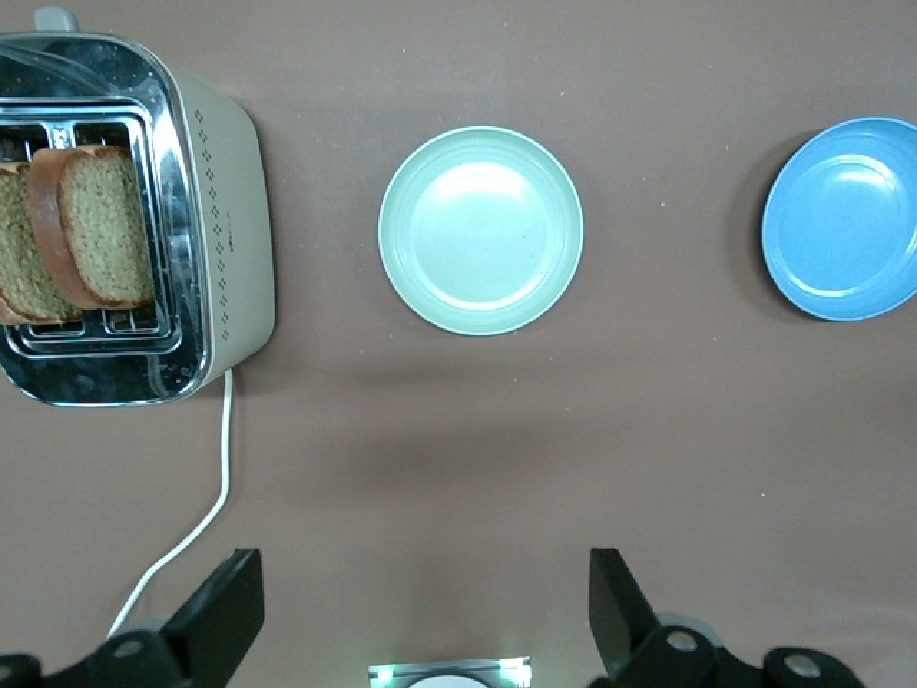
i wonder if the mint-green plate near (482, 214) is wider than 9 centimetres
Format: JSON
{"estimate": true}
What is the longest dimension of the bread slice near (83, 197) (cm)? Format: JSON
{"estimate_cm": 10.0}
